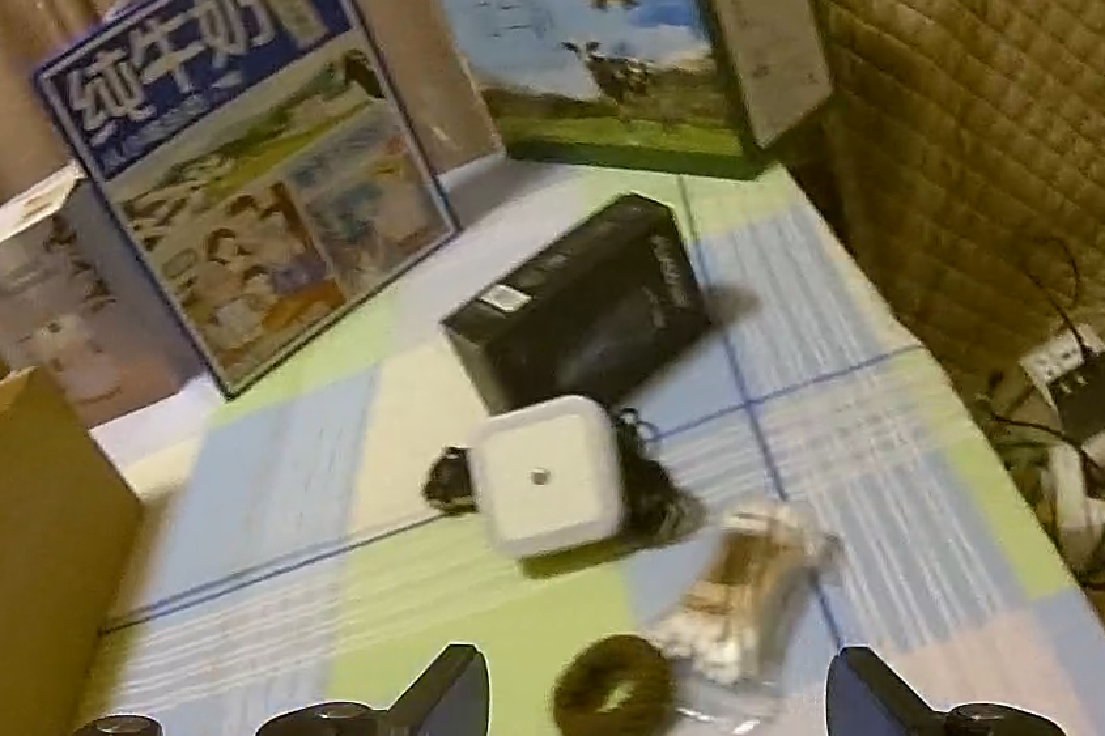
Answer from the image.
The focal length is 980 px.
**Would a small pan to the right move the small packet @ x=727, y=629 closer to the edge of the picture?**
No

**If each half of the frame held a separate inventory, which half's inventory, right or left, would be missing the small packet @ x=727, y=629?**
Left

